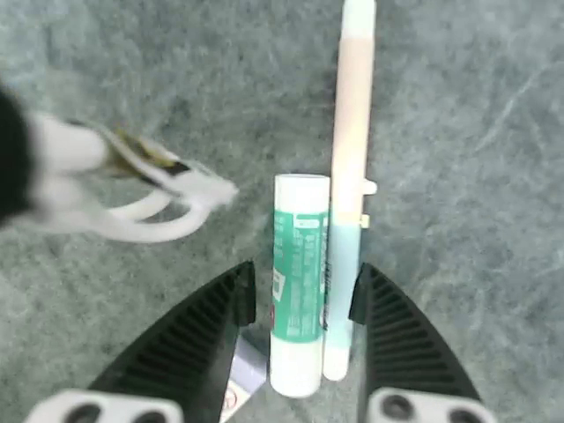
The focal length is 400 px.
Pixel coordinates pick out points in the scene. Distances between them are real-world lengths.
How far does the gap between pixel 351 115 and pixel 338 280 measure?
61mm

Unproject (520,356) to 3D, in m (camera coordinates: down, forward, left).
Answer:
(0.059, 0.162, -0.094)

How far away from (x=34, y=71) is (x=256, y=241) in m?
0.105

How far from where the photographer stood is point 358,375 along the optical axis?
0.163m

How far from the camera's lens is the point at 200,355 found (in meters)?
0.093

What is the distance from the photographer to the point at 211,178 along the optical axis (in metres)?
0.153

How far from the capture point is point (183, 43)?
14.7 cm

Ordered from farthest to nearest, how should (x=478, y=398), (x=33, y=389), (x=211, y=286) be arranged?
(x=33, y=389) → (x=211, y=286) → (x=478, y=398)

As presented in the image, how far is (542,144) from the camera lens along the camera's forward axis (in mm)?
152

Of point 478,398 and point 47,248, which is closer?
point 478,398

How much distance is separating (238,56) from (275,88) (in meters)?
0.018

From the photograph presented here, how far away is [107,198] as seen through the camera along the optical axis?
0.507 feet

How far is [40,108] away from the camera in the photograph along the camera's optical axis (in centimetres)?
15.1

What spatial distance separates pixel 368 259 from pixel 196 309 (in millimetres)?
76

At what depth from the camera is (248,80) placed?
0.488 ft

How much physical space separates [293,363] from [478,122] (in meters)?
0.114

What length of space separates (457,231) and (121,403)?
0.130 m

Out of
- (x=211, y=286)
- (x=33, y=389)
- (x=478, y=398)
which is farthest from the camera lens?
(x=33, y=389)

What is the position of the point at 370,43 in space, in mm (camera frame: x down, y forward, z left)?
(-59, 141, -29)

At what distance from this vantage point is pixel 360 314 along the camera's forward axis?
120 mm

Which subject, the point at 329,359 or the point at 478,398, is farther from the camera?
the point at 329,359

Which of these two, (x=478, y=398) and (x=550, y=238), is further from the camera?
(x=550, y=238)

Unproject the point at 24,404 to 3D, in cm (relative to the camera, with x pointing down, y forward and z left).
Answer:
(8.1, 16.6, 11.2)
